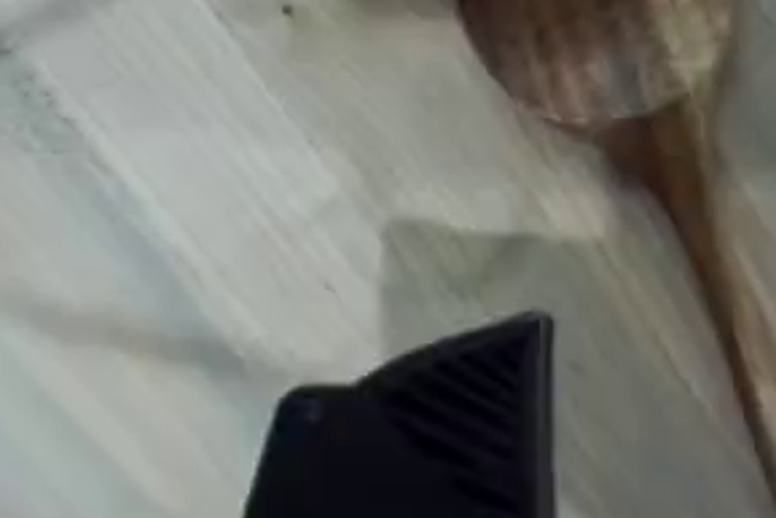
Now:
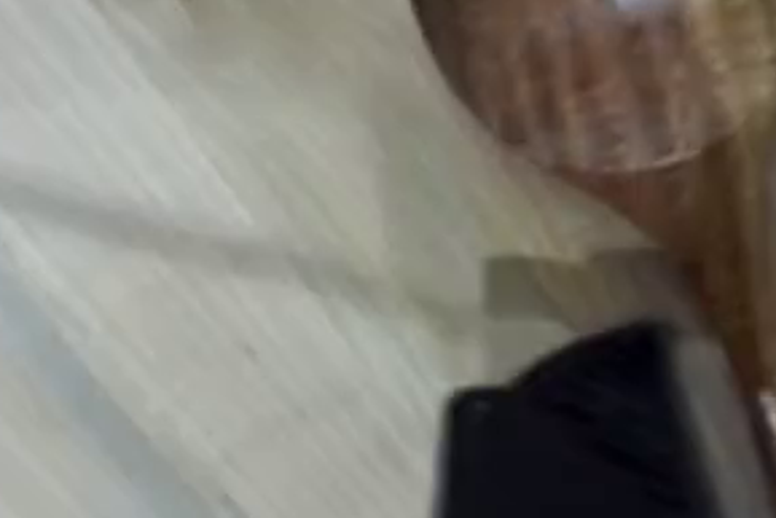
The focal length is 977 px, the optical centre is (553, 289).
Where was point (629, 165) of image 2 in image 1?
[613, 118]
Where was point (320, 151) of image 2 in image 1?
[386, 125]
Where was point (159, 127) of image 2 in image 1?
[266, 112]
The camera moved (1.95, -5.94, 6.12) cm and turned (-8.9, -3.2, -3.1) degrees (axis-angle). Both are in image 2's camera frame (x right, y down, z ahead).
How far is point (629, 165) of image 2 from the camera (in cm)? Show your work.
Match in image 1: (613, 118)
Lens distortion: small
Corrected for the turn = (613, 118) rotated by (8.9, 3.2, 3.1) degrees = (686, -40)
Disparity in y = -40 - 165 = -205 px
Pixels from centre = -40 - 289 = -329 px
Depth = (focal length * move down - pixels from centre * move ahead) / disparity = (977 * (-5.94) - (-329) * 6.12) / (-205) = (-5803.38 - (-2013.48)) / (-205) = -3789.9 / (-205) = 18.5 cm
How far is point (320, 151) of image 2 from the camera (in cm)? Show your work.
Match in image 1: (386, 125)
Lens distortion: small
Corrected for the turn = (386, 125) rotated by (8.9, 3.2, 3.1) degrees = (450, -42)
Disparity in y = -42 - 151 = -193 px
Pixels from centre = -42 - 289 = -331 px
Depth = (focal length * move down - pixels from centre * move ahead) / disparity = (977 * (-5.94) - (-331) * 6.12) / (-193) = (-5803.38 - (-2025.72)) / (-193) = -3777.66 / (-193) = 19.6 cm
